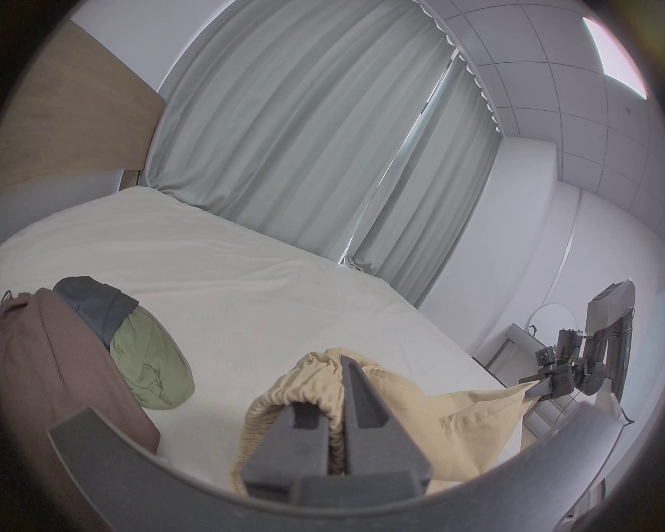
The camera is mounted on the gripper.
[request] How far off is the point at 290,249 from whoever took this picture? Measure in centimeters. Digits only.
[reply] 105.8
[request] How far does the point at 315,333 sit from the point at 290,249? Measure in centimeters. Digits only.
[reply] 70.1
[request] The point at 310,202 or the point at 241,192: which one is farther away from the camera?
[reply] point at 310,202
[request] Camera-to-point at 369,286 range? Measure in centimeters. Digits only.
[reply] 119.0
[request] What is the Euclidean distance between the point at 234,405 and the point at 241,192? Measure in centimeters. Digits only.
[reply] 105.5
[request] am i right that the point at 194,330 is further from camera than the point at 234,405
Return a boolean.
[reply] true
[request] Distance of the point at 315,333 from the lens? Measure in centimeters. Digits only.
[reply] 44.7
